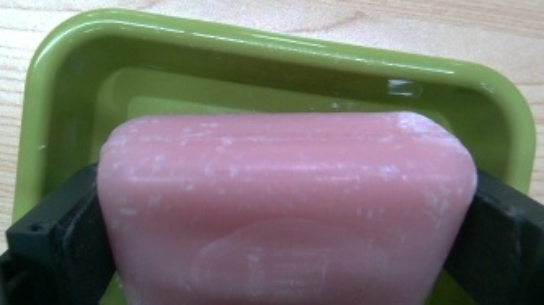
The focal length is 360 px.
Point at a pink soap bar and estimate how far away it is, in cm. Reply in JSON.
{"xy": [285, 216], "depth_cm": 6.4}
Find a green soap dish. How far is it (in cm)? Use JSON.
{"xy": [126, 64], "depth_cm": 10.0}
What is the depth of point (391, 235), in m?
0.068
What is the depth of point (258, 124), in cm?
6.9
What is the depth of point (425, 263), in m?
0.073
